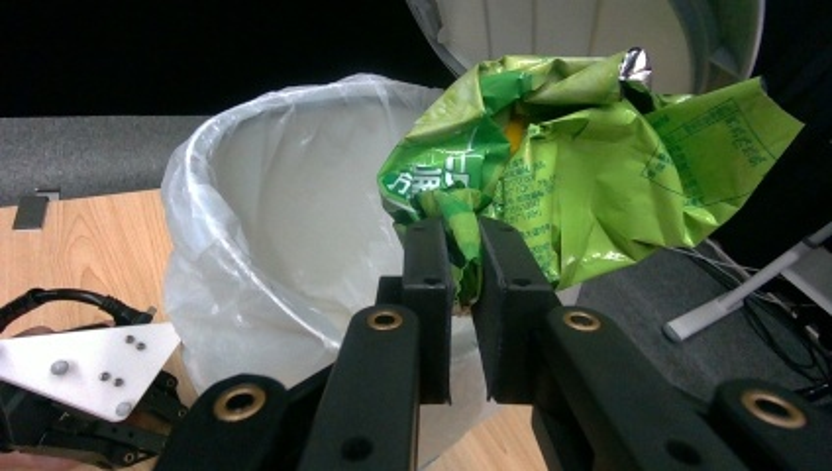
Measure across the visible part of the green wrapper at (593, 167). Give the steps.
Physical span ≈ 6.2 cm
Edges: (559, 60), (625, 266)
Apparent span = √((625 - 559)² + (266 - 60)²) = 216 px
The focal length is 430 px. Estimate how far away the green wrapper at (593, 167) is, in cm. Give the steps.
Depth = focal length · physical span / apparent span = 430 · 6.2 / 216 = 12.3 cm
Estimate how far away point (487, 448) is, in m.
0.391
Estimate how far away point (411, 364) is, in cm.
6.2
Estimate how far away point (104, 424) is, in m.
0.245
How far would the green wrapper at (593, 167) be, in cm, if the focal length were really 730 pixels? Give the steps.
Depth = focal length · physical span / apparent span = 730 · 6.2 / 216 = 21.0 cm
